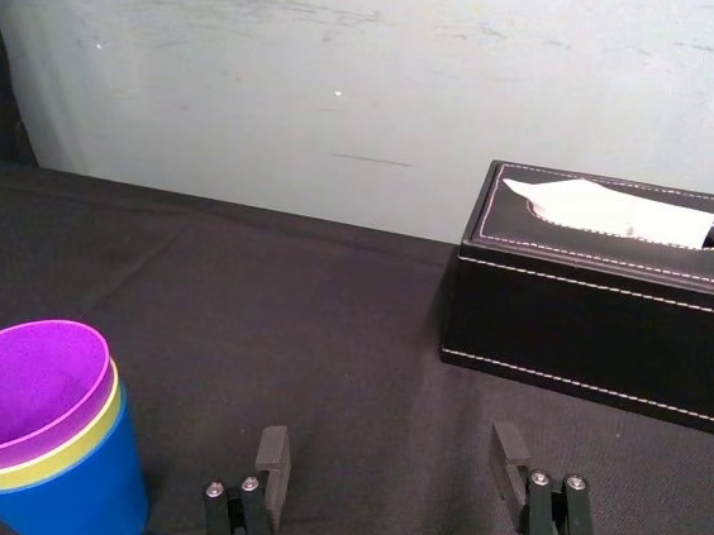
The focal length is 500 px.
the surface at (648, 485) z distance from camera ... 26.2cm
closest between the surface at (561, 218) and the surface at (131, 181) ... the surface at (561, 218)
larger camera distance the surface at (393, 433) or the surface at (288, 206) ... the surface at (288, 206)
